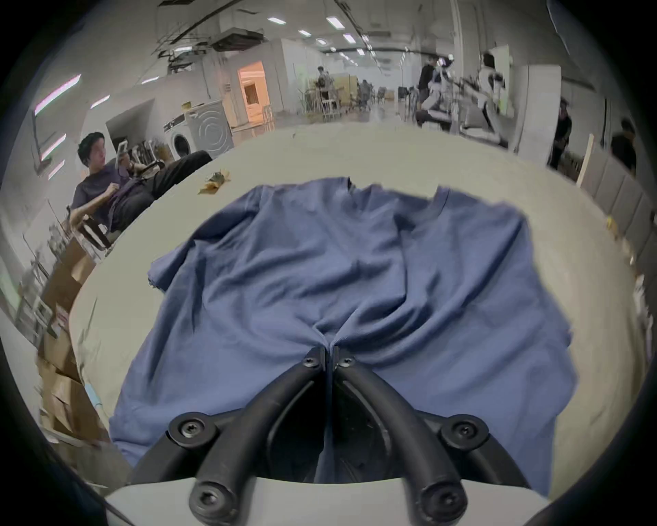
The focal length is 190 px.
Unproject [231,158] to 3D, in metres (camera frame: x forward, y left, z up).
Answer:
(0.564, 0.338, 0.367)

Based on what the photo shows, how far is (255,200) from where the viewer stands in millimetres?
263

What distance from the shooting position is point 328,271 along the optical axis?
17.9cm

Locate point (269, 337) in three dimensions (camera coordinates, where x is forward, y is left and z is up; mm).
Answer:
(143, 47, -58)

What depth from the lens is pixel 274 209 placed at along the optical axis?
245 mm

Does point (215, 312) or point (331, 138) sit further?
point (331, 138)

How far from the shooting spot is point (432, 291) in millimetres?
154

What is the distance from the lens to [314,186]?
27.7 cm

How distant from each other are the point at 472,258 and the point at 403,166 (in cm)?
28.0

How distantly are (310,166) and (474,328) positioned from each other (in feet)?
1.33

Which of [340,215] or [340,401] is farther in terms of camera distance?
[340,215]

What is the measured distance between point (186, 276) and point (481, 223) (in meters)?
0.35

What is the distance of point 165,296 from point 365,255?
21.9 cm

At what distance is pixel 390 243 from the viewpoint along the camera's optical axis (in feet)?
0.62

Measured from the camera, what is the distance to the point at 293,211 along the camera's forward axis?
247 mm

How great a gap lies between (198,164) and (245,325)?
0.93m

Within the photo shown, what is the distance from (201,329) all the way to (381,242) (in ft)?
0.65

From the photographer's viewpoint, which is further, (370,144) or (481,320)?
(370,144)

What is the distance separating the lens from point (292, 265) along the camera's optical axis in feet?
0.64

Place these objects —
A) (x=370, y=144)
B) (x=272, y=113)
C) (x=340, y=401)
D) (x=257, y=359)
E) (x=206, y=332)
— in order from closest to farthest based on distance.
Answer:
(x=340, y=401), (x=257, y=359), (x=206, y=332), (x=370, y=144), (x=272, y=113)

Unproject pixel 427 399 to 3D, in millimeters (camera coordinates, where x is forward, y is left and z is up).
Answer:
(104, -69, -95)

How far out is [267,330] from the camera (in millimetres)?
147

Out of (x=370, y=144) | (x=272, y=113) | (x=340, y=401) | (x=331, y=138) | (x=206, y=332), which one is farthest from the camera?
(x=272, y=113)
